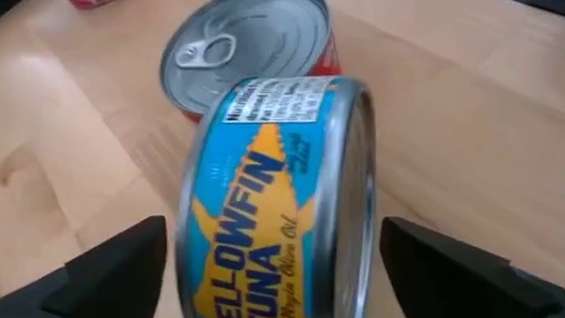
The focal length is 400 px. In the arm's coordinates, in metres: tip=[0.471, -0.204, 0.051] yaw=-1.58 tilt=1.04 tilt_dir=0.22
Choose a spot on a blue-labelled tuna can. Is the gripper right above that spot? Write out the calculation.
Blue-labelled tuna can: at (274, 228)
Spot straight below the gripper: (278, 240)
Error right in the image ~ 0.007 m
Error up in the image ~ -0.012 m, ignoring height (the point only appears above the landing spot because of the viewpoint)
Image right, in the arm's axes = (cos(yaw), sin(yaw)) = (cos(-1.58), sin(-1.58)) = (-0.009, -1.000)
Image up, in the arm's axes = (-sin(yaw), cos(yaw)) = (1.000, -0.009)
Move = error right * image right + error up * image up = 0.007 * (-0.009, -1.000) + (-0.012) * (1.000, -0.009) = (-0.012, -0.007) m
New position = tip + move = (0.471, -0.204) + (-0.012, -0.007) = (0.459, -0.211) m
Distance to move = sqrt((-0.012)**2 + (-0.007)**2) = 0.014 m
Lined up (within 0.02 m)? 0.014 < 0.02, so yes
